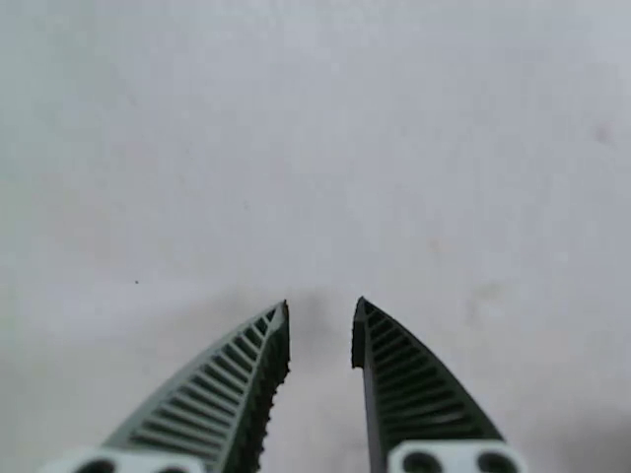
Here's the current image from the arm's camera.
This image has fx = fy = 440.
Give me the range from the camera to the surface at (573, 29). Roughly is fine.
5 inches from the camera.

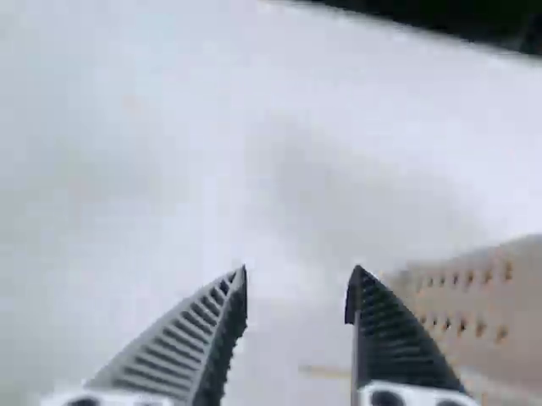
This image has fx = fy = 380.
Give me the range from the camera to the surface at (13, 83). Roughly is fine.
13 inches from the camera.

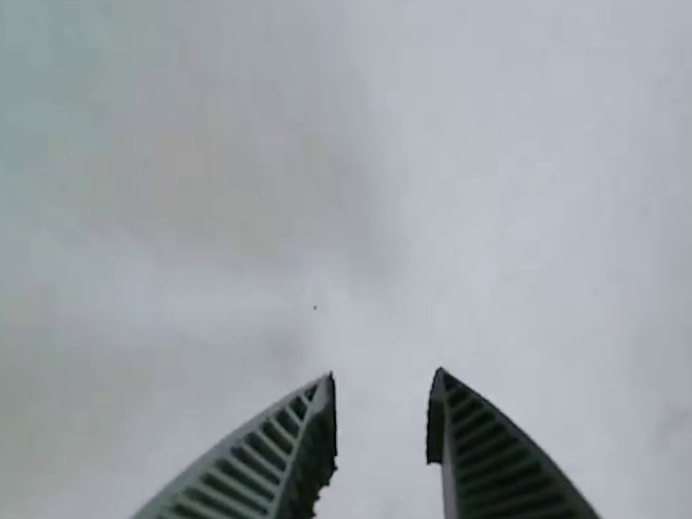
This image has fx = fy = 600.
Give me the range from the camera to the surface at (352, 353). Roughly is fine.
6 inches from the camera.

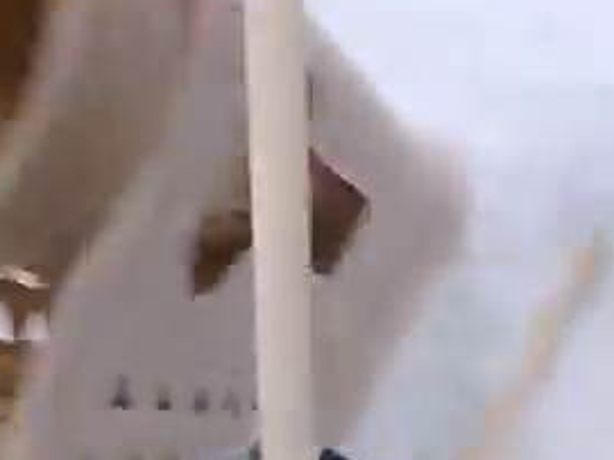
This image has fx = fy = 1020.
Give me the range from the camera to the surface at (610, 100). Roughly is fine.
12 inches from the camera.

